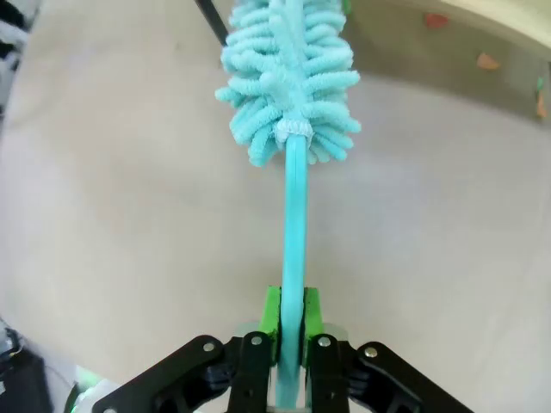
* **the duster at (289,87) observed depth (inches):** 5.0
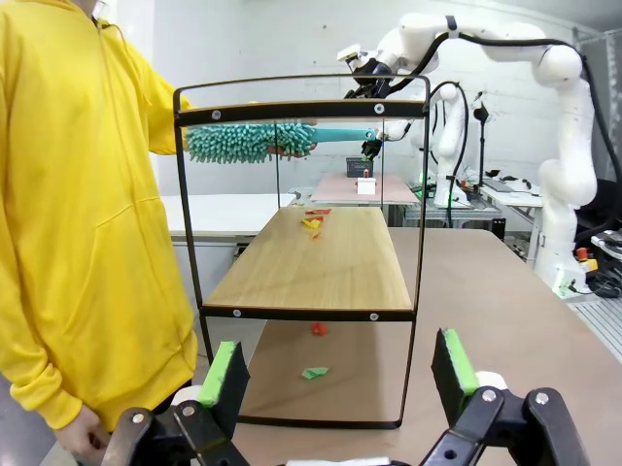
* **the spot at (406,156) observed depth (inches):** 119.2
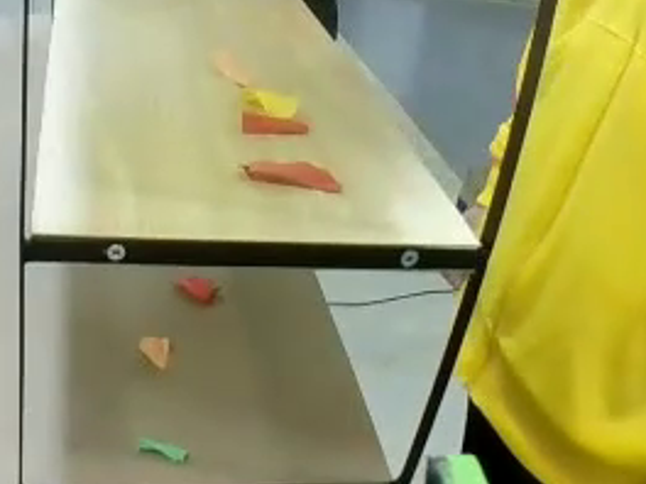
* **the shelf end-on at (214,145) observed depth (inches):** 16.1
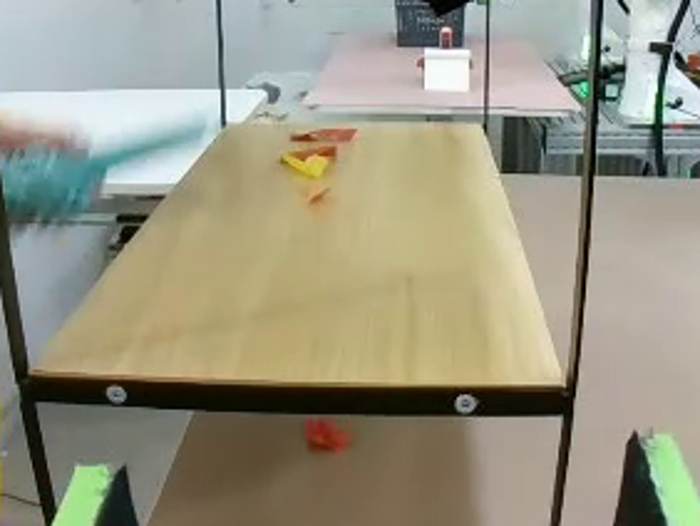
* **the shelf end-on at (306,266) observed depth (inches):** 16.3
